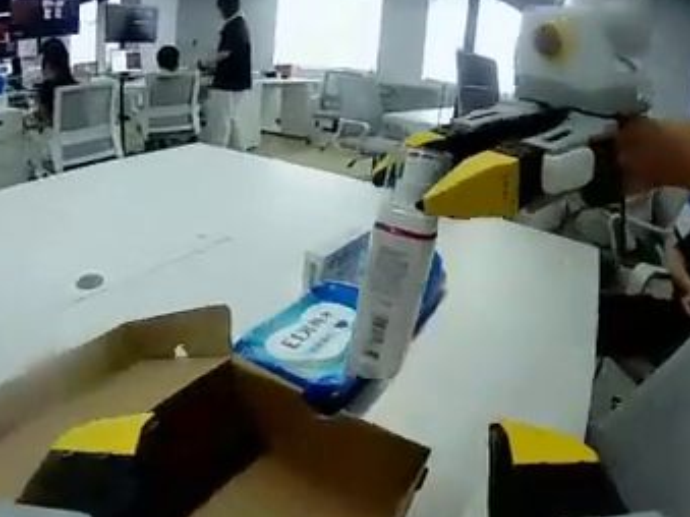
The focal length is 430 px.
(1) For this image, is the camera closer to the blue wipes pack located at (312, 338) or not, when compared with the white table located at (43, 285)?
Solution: Yes.
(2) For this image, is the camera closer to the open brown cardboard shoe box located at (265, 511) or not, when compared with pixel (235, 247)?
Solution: Yes.
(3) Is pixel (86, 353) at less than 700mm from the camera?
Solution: Yes.
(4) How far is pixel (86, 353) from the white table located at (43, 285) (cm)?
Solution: Roughly 22.6cm in a straight line.
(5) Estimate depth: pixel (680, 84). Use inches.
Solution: 113.5in, roughly.
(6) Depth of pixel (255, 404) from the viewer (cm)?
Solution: It's 29.3cm away.
